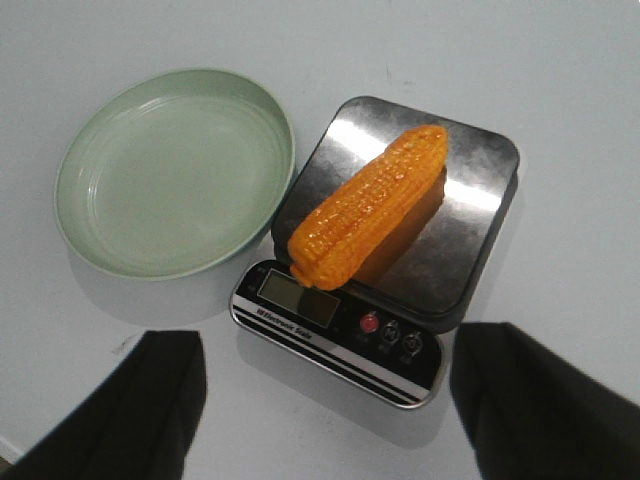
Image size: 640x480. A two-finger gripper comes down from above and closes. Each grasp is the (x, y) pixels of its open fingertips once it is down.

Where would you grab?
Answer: [[335, 184], [415, 245]]

